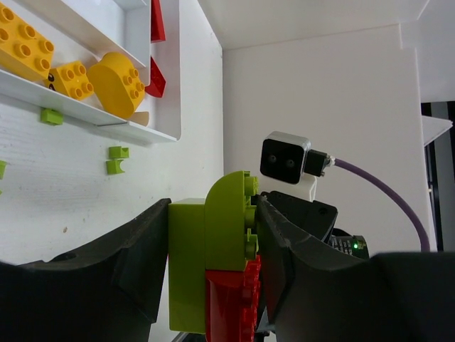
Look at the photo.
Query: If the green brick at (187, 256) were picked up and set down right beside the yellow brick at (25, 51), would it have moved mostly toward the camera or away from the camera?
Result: Away from the camera.
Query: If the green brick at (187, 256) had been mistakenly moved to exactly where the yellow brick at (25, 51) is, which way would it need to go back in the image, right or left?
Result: Right.
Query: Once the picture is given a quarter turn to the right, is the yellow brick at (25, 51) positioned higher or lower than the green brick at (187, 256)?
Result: Higher.
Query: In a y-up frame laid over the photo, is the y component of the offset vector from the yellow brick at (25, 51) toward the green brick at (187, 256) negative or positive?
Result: Negative.
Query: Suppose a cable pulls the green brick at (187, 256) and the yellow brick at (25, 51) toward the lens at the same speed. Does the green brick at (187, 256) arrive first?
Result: Yes.
